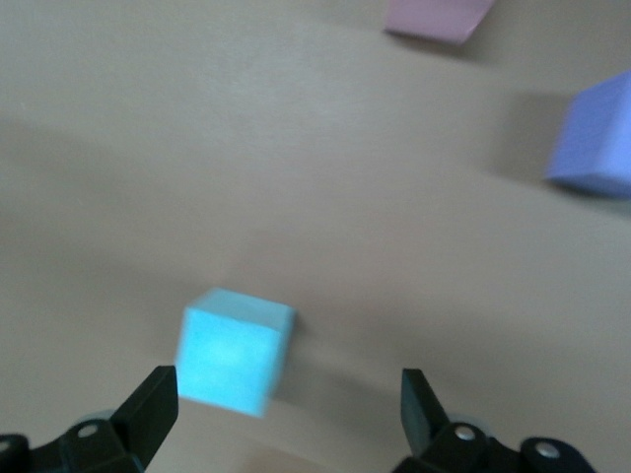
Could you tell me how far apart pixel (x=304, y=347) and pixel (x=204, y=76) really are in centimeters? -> Roughly 22.2 cm.
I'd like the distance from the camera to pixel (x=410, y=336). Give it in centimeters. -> Roughly 28.9 cm.
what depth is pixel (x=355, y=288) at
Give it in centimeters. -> Roughly 29.1 cm.
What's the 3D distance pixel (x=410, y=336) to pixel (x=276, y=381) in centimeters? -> Roughly 11.2 cm.
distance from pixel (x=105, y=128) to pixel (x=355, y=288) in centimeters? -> Roughly 23.4 cm.
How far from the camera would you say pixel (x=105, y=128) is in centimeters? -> Roughly 30.0 cm.
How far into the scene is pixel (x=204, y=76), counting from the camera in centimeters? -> Roughly 28.8 cm.
